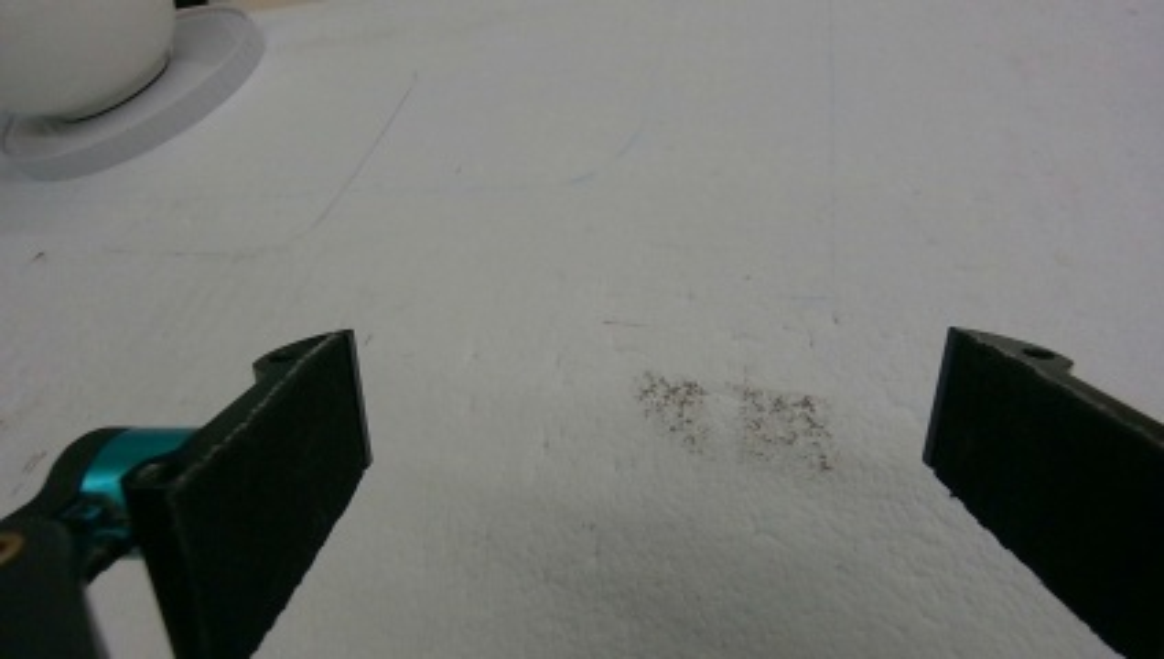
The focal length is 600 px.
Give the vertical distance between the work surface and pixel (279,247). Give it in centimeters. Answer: Roughly 0.0 cm.
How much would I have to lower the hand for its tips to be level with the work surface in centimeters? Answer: Roughly 5.0 cm.
